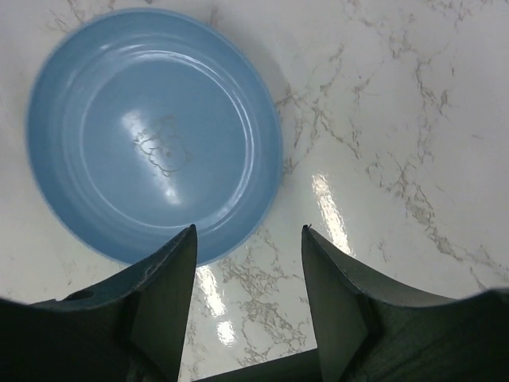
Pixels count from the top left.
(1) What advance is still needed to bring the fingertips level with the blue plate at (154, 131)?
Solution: Roughly 5.5 in ahead of the tips.
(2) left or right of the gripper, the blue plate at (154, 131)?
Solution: I'm going with left.
